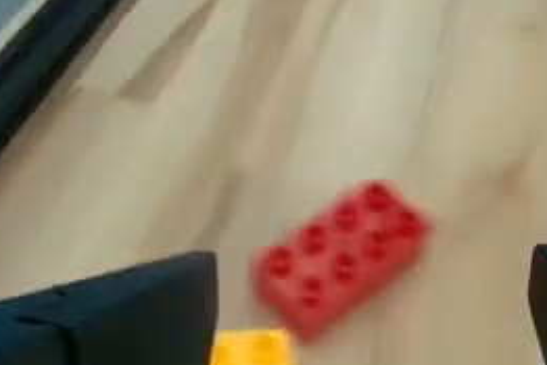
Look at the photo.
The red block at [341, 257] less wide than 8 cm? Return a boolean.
true
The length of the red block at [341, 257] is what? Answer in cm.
6.4 cm
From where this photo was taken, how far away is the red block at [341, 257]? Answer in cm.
24.2 cm
